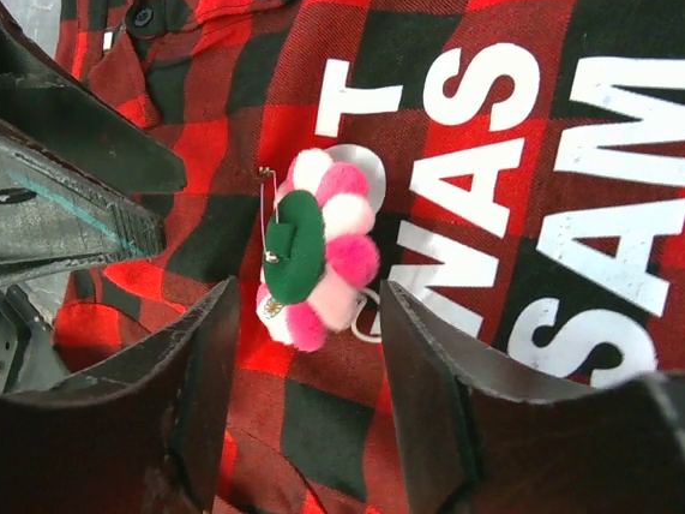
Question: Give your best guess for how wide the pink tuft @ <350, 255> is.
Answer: 0.7 inches

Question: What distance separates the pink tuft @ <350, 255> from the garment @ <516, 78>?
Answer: 3.2 inches

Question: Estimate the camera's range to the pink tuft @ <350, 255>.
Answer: 6.0 inches

